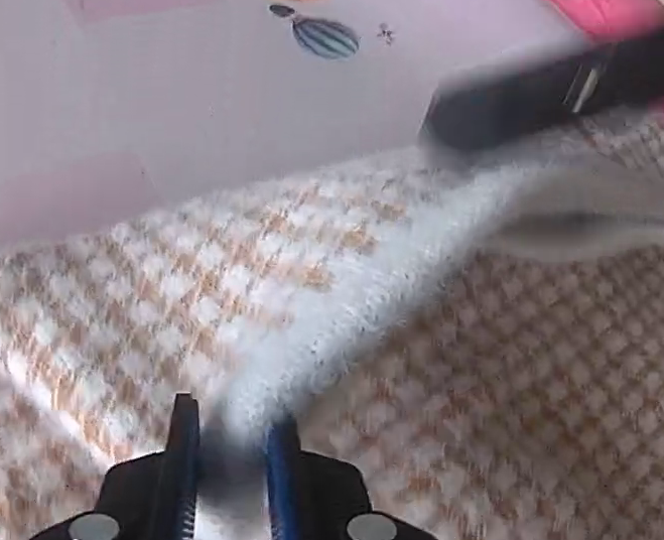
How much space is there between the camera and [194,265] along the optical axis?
19.2 centimetres

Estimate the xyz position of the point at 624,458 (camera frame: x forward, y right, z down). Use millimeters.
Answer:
(196, 105, 65)

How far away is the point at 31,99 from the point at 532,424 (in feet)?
0.852

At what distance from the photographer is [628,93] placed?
0.424ft

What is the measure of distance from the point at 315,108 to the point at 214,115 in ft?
0.176

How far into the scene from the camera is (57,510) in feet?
0.445

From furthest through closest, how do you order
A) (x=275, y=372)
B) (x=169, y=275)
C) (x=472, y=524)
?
(x=169, y=275)
(x=472, y=524)
(x=275, y=372)

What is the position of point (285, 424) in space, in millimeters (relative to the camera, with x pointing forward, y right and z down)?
(112, -8, 29)

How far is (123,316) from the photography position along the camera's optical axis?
0.172 metres

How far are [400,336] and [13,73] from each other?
0.235 metres

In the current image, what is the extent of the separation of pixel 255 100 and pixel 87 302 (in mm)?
167

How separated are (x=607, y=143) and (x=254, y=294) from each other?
0.677 ft

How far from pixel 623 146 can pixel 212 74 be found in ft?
0.718

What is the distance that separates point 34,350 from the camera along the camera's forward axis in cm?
15.5

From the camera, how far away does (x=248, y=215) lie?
212mm

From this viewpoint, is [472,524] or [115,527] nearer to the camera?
[115,527]

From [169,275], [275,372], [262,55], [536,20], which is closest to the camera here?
[275,372]

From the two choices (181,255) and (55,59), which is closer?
(181,255)

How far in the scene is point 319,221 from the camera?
0.696 ft

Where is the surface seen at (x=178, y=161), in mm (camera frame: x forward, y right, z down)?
(266, -67, -48)

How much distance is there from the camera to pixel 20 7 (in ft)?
1.018

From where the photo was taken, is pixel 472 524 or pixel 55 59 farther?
pixel 55 59

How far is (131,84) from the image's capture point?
290 mm
